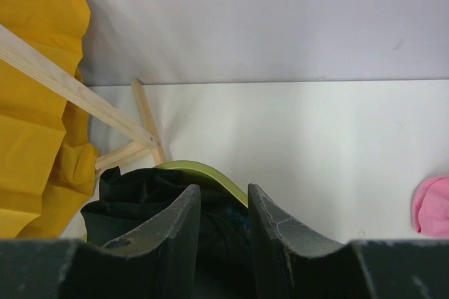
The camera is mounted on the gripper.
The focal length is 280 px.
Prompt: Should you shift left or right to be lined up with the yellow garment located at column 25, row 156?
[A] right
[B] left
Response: [B]

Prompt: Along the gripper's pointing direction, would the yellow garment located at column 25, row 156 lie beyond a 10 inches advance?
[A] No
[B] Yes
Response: [A]

